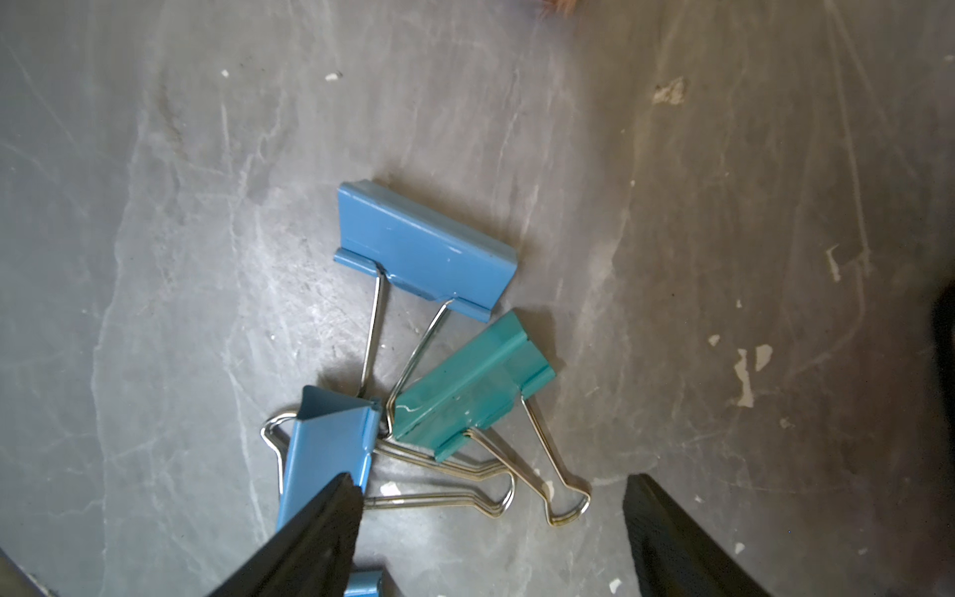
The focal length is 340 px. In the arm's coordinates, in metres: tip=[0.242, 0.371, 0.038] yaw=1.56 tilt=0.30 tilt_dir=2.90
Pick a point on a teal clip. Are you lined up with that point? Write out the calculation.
Teal clip: at (468, 396)
Spot straight below the gripper: (484, 435)
Error right in the picture ~ -0.006 m
Error up in the picture ~ 0.018 m
Picture right, in the arm's axes = (cos(yaw), sin(yaw)) = (cos(1.56), sin(1.56)) = (0.011, 1.000)
Picture up, in the arm's axes = (-sin(yaw), cos(yaw)) = (-1.000, 0.011)
Move = error right * picture right + error up * picture up = -0.006 * (0.011, 1.000) + 0.018 * (-1.000, 0.011) = (-0.018, -0.006) m
Goal = tip + move = (0.242, 0.371) + (-0.018, -0.006) = (0.224, 0.365) m
Distance to move = sqrt((-0.018)**2 + (-0.006)**2) = 0.019 m
Lined up (within 0.02 m)? 0.019 < 0.02, so yes
